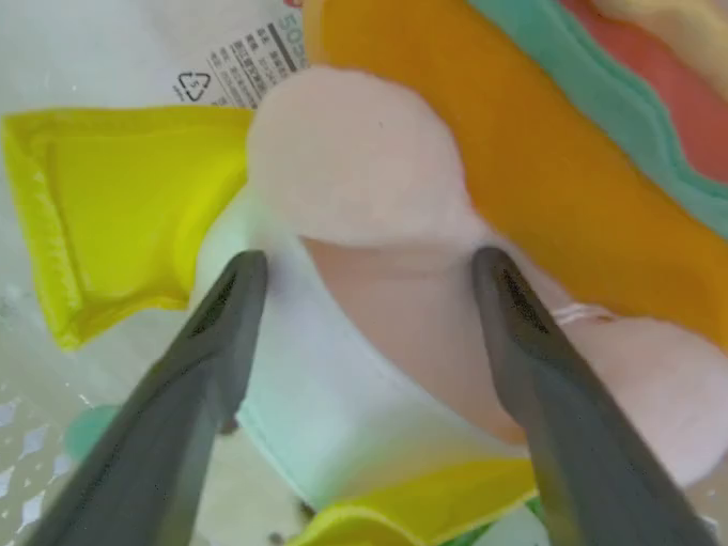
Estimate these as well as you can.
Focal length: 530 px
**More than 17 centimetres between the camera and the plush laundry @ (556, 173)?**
No

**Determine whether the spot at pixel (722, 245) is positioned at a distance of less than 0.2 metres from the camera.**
Yes

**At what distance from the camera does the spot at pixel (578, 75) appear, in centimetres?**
~8.3 centimetres

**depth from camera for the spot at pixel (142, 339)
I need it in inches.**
~7.3 inches

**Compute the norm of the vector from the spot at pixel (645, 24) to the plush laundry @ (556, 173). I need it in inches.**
~1.1 inches

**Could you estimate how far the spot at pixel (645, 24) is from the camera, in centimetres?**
~8.1 centimetres

